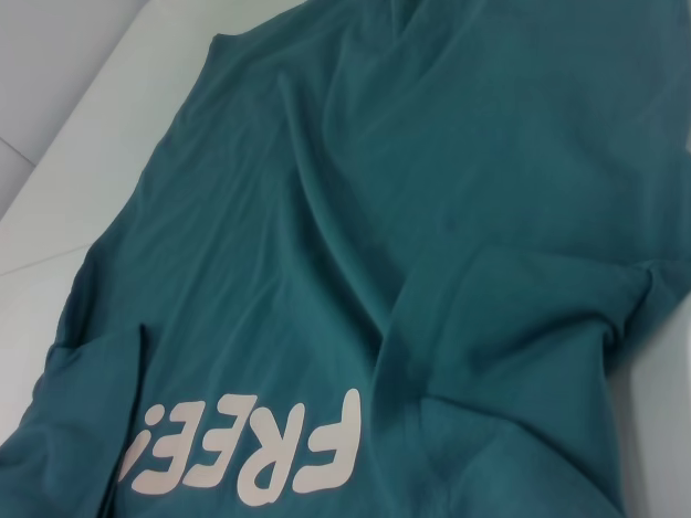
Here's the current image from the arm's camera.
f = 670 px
Depth comparison between the shirt at (437, 193) and pixel (51, 32): which is farther?
=> pixel (51, 32)
Measure how far the shirt at (437, 193) and pixel (562, 302) are from each other. In mm, please.
=> ~127 mm
distance camera pixel (429, 359)
In mm, please.
=> ~283 mm
Who's closer to the camera, pixel (682, 167) or pixel (635, 34)?
=> pixel (682, 167)
Which of these is closer to the viewer: pixel (87, 23) or pixel (642, 338)?
=> pixel (642, 338)
